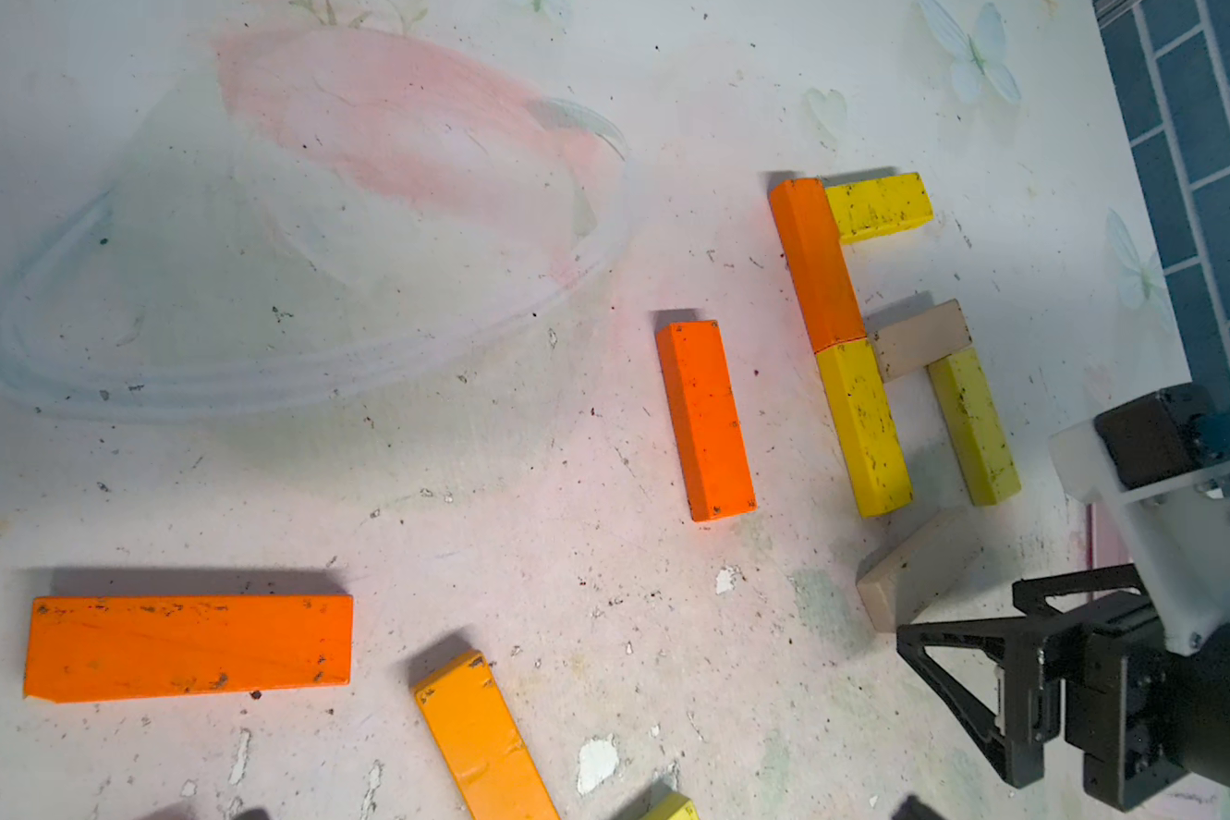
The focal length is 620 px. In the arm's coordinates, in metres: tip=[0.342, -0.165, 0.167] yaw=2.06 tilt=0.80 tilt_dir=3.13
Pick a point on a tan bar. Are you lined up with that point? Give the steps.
Tan bar: pixel (923, 340)
Where the gripper would land if lowered straight down: (399, 688)
Gap right in the image ≈ 0.288 m
Gap up in the image ≈ 0.168 m
Image right, in the arm's axes = (cos(yaw), sin(yaw)) = (cos(2.06), sin(2.06)) = (-0.470, 0.883)
Image up, in the arm's axes = (-sin(yaw), cos(yaw)) = (-0.883, -0.470)
Move = gap right × image right + gap up × image up = 0.288 × (-0.470, 0.883) + 0.168 × (-0.883, -0.470) = (-0.284, 0.175) m
New position = tip + move = (0.342, -0.165) + (-0.284, 0.175) = (0.058, 0.010) m
Distance to move = √((-0.284)² + 0.175²) = 0.334 m
Lined up (within 0.02 m)? 0.334 ≥ 0.02, so no
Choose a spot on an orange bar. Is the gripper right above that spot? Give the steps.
Orange bar: pixel (815, 261)
Where the gripper would land if lowered straight down: (399, 688)
Gap right in the image ≈ 0.205 m
Gap up in the image ≈ 0.197 m
Image right, in the arm's axes = (cos(yaw), sin(yaw)) = (cos(2.06), sin(2.06)) = (-0.470, 0.883)
Image up, in the arm's axes = (-sin(yaw), cos(yaw)) = (-0.883, -0.470)
Move = gap right × image right + gap up × image up = 0.205 × (-0.470, 0.883) + 0.197 × (-0.883, -0.470) = (-0.270, 0.088) m
New position = tip + move = (0.342, -0.165) + (-0.270, 0.088) = (0.072, -0.077) m
Distance to move = √((-0.270)² + 0.088²) = 0.284 m
Lined up (within 0.02 m)? 0.284 ≥ 0.02, so no
